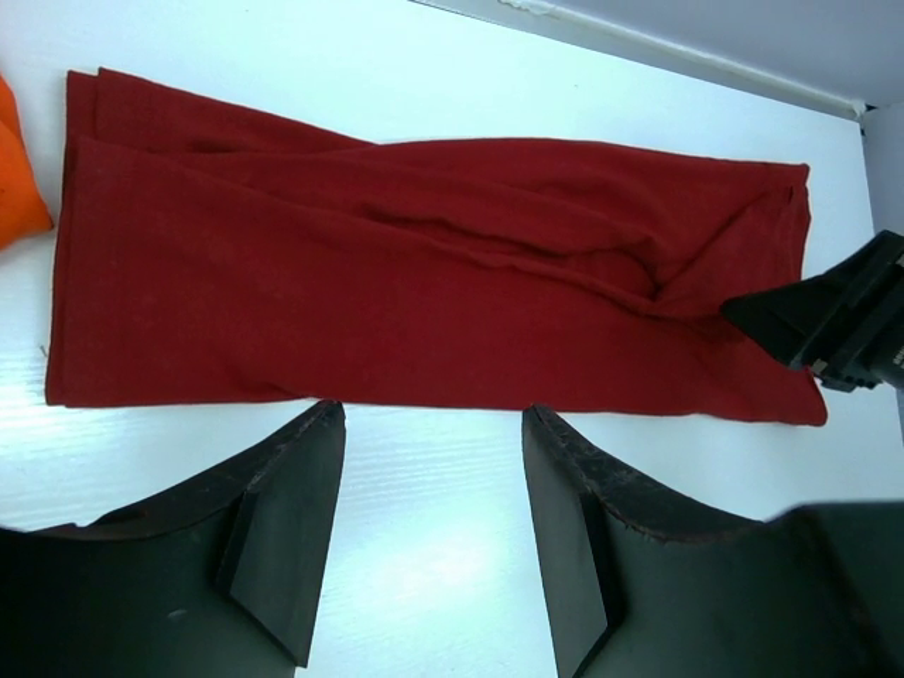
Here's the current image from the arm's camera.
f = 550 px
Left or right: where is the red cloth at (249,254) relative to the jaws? Left.
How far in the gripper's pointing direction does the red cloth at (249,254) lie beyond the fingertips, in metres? 0.156 metres.
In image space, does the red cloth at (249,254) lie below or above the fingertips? Above.
